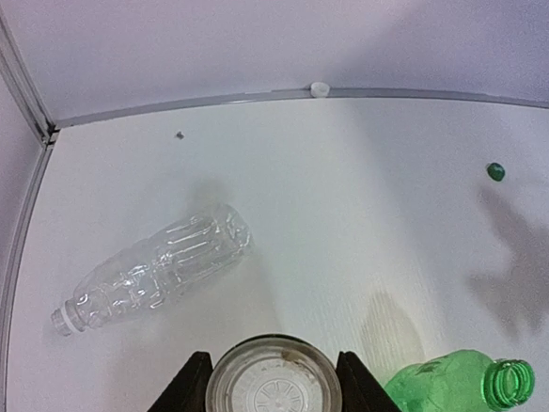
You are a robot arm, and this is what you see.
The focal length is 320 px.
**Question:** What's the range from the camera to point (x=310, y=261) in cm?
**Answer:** 33 cm.

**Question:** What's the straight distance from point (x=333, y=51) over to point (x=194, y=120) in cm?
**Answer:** 24 cm.

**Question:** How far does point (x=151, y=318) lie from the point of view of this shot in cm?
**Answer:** 29 cm.

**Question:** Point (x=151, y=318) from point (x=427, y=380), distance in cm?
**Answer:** 25 cm.

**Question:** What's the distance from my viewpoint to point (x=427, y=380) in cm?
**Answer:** 19 cm.

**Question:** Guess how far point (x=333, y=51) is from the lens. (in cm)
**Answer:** 46 cm.

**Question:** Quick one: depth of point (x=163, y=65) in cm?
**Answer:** 43 cm.

